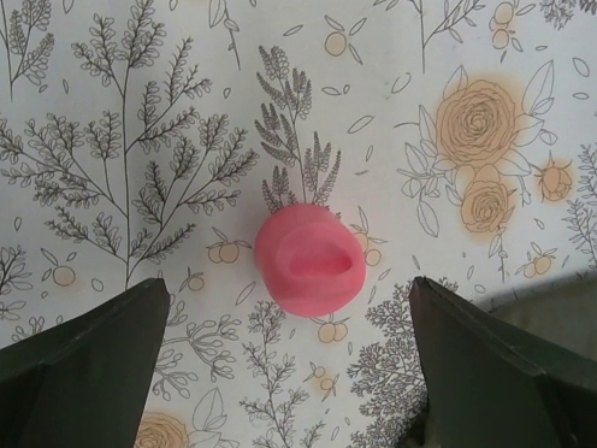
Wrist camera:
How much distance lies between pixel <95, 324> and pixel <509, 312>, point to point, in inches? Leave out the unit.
8.3
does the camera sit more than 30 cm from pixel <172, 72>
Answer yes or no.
no
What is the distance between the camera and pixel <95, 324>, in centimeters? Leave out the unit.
9.6
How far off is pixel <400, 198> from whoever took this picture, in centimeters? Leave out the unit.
22.1
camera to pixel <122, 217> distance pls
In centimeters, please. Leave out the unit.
19.4
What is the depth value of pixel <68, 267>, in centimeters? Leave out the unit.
19.5
